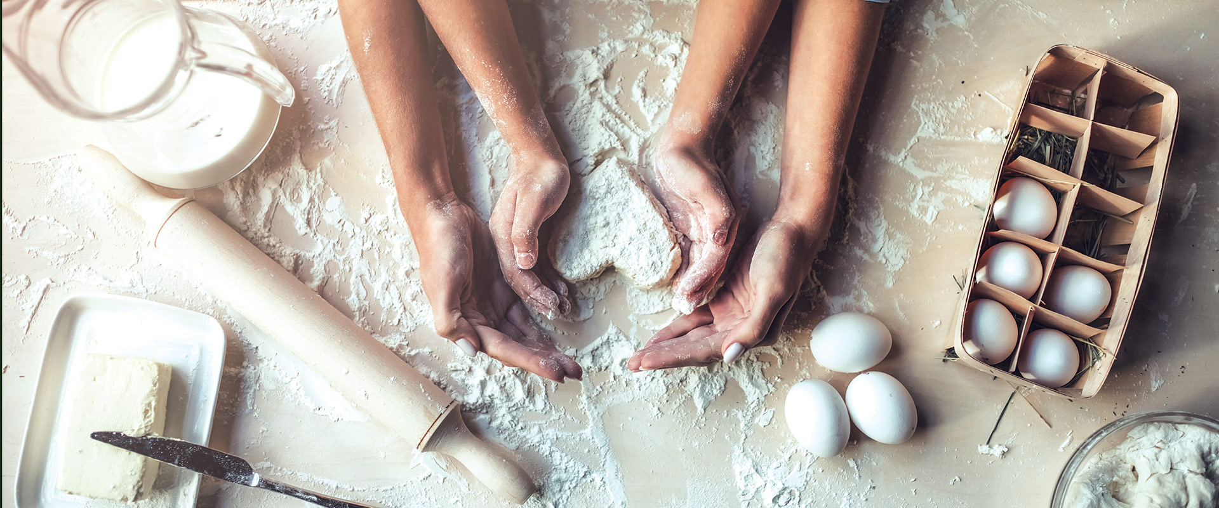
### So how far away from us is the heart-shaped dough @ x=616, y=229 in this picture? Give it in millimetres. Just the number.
502

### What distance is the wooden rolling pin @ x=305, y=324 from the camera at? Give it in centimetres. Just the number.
50.4

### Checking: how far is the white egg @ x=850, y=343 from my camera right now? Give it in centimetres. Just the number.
50.3

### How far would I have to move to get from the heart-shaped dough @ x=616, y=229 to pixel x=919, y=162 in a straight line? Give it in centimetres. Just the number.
24.1

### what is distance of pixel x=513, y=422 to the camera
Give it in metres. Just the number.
0.532

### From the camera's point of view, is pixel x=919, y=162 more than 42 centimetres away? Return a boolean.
True

